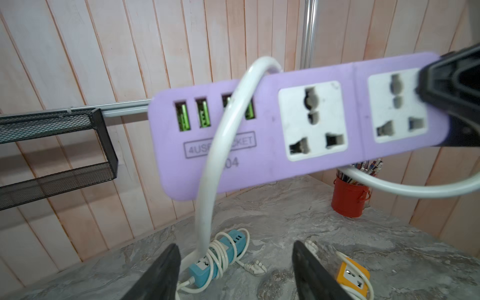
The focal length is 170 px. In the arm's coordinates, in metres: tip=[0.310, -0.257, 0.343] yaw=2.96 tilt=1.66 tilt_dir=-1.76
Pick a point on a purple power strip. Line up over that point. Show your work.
Purple power strip: pixel (259, 135)
Spot straight below the gripper: (235, 248)
Error right in the picture ≈ 0.016 m
Error up in the picture ≈ 0.009 m
Picture right, in the arm's axes = (cos(yaw), sin(yaw)) = (cos(2.96), sin(2.96)) = (-0.984, 0.181)
Picture up, in the arm's axes = (-sin(yaw), cos(yaw)) = (-0.181, -0.984)
Move = error right · picture right + error up · picture up = 0.016 · (-0.984, 0.181) + 0.009 · (-0.181, -0.984) = (-0.017, -0.006) m
Target = tip + move = (0.310, -0.257) + (-0.017, -0.006) = (0.293, -0.263) m
Length of the move = √((-0.017)² + (-0.006)²) = 0.018 m
Already lined up (within 0.02 m)? 0.018 < 0.02, so yes
